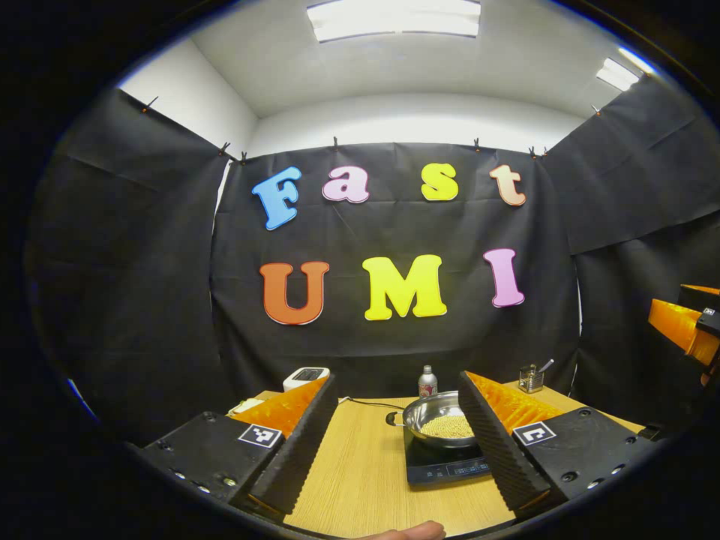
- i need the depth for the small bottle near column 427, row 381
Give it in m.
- About 0.653m from the camera.
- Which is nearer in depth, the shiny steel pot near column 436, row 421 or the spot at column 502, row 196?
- I'd say the shiny steel pot near column 436, row 421.
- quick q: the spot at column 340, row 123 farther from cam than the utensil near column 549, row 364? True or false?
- true
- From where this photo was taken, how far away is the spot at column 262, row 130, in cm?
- Estimated at 184.7cm.
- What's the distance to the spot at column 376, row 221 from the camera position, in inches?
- It's roughly 43.2in from the lens.
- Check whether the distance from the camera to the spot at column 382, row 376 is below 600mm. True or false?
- false
